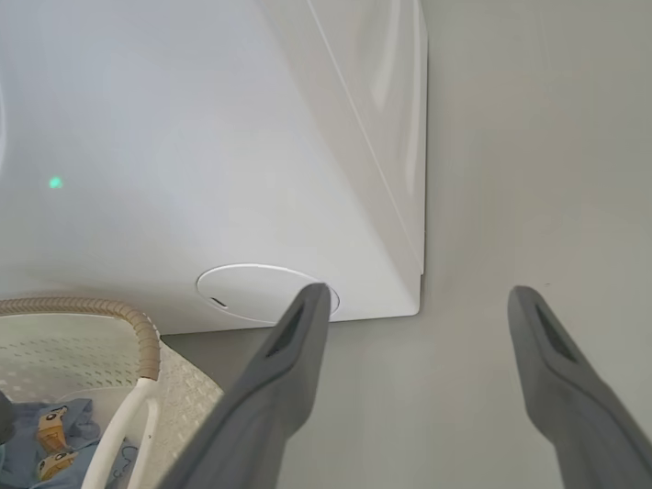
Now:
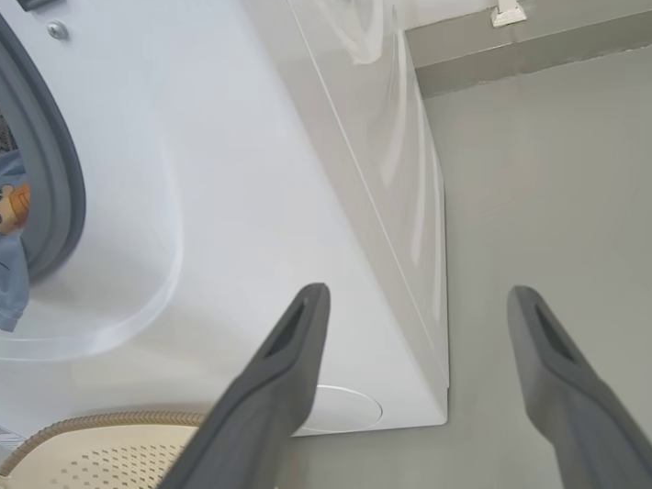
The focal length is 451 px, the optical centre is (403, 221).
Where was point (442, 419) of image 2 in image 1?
[413, 309]
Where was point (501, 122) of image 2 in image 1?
out of view
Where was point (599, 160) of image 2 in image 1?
[619, 13]
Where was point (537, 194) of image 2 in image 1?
[541, 54]
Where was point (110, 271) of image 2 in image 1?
out of view
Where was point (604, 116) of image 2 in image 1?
out of view
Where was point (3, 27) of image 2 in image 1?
out of view
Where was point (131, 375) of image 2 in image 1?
[16, 254]
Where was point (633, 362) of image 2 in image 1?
[647, 248]
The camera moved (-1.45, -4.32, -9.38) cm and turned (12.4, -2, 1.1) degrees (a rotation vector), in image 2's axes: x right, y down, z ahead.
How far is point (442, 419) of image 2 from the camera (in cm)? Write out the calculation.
In image 1: (413, 309)
Lens distortion: small
With the camera's turn undone = (413, 309) rotated by (-12.4, 2, -1.1) degrees = (433, 416)
Shift in x = 433 − 442 = -9 px, too small to triangulate
Depth by eye ≈ 42.0 cm
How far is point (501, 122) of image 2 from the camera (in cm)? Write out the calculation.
In image 1: out of view, so can't triangulate
Depth by eye ≈ 77.7 cm
